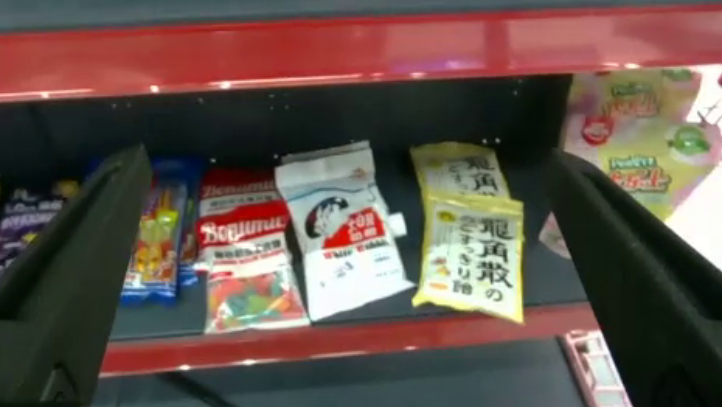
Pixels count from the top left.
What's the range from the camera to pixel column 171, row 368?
60.7cm
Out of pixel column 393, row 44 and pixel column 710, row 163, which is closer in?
pixel column 393, row 44
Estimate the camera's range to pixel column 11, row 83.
29.8cm
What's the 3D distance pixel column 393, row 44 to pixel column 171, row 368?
48.3cm
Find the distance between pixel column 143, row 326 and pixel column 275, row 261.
17.8cm
